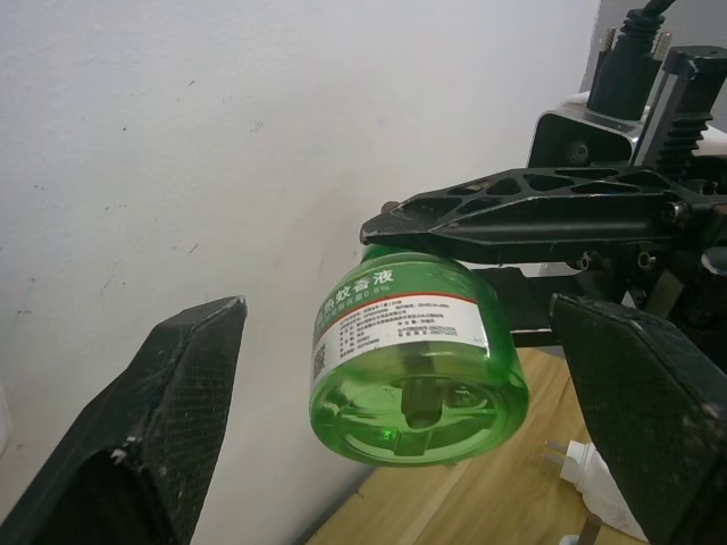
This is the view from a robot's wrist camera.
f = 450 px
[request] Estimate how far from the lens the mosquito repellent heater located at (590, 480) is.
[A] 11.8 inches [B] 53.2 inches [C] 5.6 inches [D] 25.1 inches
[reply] A
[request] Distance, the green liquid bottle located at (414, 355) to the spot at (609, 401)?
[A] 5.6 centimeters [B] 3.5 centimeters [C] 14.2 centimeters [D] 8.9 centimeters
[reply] B
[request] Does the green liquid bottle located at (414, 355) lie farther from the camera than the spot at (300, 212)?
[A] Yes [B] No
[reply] B
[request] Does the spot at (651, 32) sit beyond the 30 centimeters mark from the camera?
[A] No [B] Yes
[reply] A
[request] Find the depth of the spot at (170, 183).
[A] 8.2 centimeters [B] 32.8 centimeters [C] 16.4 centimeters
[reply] C
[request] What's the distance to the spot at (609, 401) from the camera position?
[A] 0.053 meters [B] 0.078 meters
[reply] B
